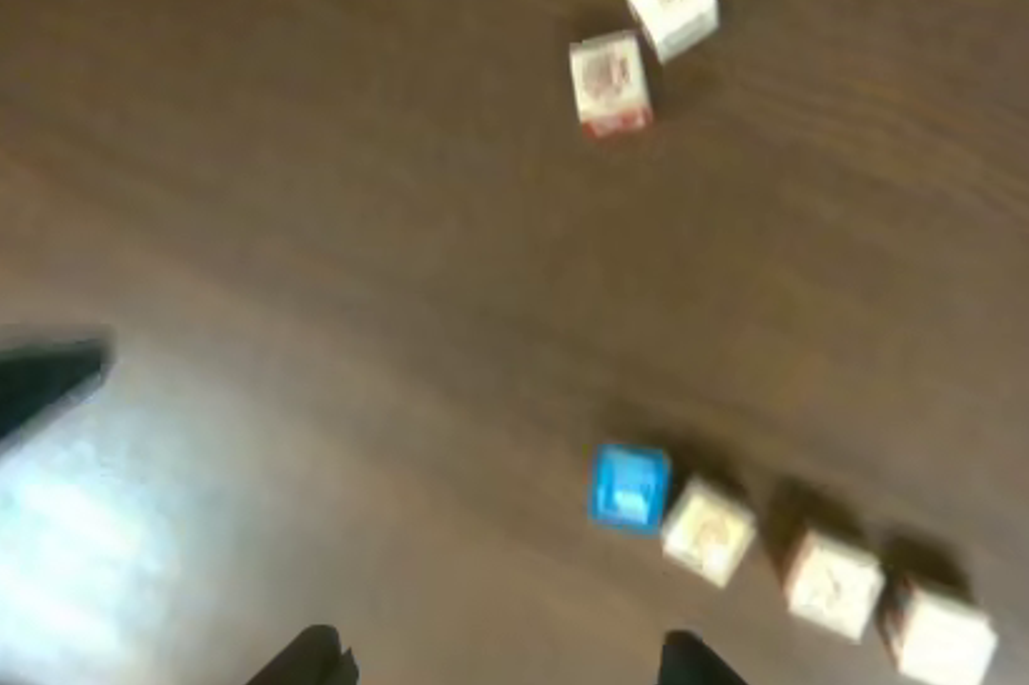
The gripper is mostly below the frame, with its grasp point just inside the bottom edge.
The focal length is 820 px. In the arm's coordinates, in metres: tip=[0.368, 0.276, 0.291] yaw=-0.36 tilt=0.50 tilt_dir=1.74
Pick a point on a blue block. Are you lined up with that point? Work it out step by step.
Blue block: pixel (633, 488)
Spot straight below the gripper: (665, 443)
Gap right in the image ≈ -0.010 m
Gap up in the image ≈ -0.014 m
Image right, in the arm's axes = (cos(yaw), sin(yaw)) = (cos(-0.36), sin(-0.36)) = (0.936, -0.352)
Image up, in the arm's axes = (-sin(yaw), cos(yaw)) = (0.352, 0.936)
Move = gap right * image right + gap up * image up = -0.010 * (0.936, -0.352) + (-0.014) * (0.352, 0.936) = (-0.014, -0.010) m
New position = tip + move = (0.368, 0.276) + (-0.014, -0.010) = (0.354, 0.266) m
Distance to move = sqrt((-0.014)^2 + (-0.010)^2) = 0.017 m
Lined up (within 0.02 m)? 0.017 < 0.02, so yes
